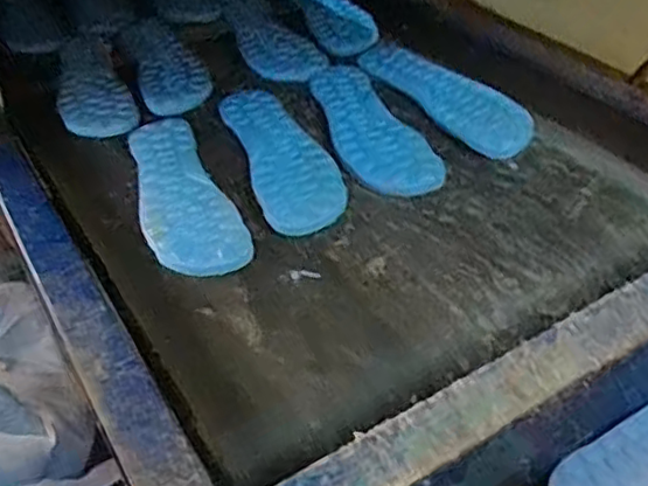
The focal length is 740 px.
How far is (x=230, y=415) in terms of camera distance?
482 millimetres

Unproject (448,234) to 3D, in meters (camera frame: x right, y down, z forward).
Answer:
(0.103, -0.007, 0.608)

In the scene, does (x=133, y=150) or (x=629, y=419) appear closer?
(x=629, y=419)

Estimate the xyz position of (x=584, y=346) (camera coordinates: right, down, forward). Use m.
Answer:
(0.174, 0.069, 0.498)

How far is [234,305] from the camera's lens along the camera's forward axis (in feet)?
1.804

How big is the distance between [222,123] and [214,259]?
25.0cm

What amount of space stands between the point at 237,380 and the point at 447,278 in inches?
7.04

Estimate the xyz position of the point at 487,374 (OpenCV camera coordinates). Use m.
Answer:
(0.107, 0.086, 0.487)

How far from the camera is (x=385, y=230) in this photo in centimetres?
61.7

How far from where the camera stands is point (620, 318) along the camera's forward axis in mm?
520

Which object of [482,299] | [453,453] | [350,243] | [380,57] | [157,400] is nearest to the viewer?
[453,453]

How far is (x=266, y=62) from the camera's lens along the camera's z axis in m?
0.876

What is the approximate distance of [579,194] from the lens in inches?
24.88

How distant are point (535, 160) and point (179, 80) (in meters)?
0.393

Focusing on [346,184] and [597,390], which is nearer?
[597,390]

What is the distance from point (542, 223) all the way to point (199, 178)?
1.003 feet

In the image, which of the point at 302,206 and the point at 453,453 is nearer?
the point at 453,453

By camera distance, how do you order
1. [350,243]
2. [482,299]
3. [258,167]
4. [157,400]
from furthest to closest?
[258,167], [350,243], [482,299], [157,400]

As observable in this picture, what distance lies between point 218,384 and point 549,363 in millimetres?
220

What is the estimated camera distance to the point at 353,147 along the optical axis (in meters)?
0.707

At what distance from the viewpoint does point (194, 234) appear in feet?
1.996

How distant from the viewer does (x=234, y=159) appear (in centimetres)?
70.6

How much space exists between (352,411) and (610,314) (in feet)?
0.636
